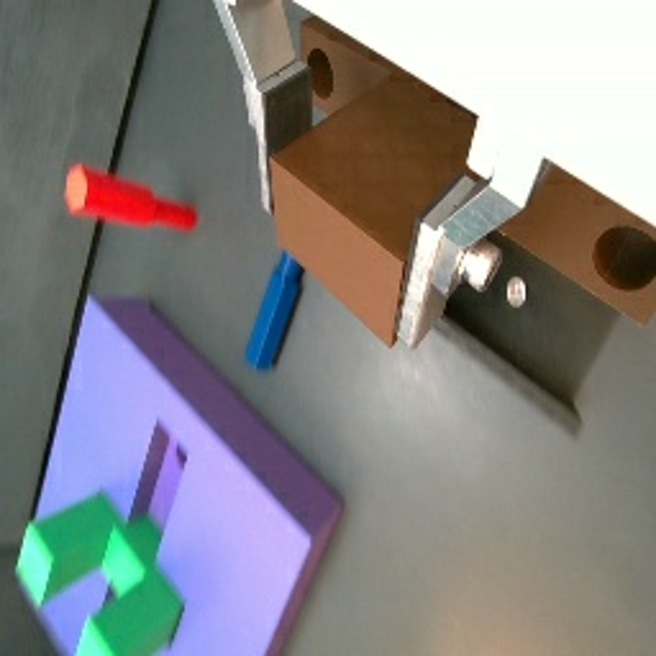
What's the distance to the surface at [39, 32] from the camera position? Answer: 0.325m
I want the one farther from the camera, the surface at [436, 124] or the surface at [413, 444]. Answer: the surface at [413, 444]
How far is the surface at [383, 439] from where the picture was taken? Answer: 0.274m
